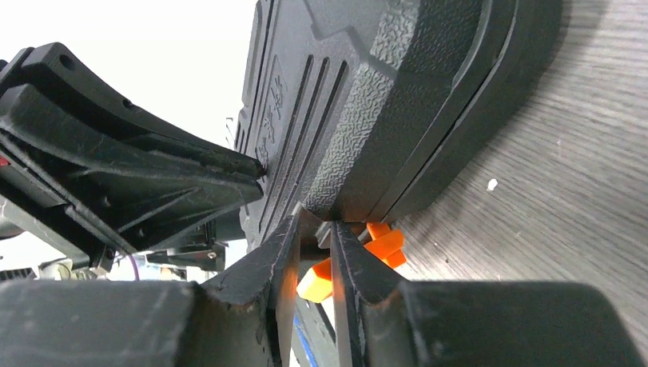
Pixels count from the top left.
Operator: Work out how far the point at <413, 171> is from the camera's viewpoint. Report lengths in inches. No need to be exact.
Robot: Estimated at 5 inches.
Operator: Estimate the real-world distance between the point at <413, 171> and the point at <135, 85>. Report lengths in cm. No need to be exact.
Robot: 65 centimetres or so.
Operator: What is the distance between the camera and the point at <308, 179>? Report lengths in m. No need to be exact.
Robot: 0.15 metres.
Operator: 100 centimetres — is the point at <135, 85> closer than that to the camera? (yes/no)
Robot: Yes
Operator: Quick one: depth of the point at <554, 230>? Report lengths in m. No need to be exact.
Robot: About 0.12 metres.
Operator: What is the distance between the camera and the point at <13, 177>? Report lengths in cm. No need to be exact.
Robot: The point at <13, 177> sits about 15 centimetres away.
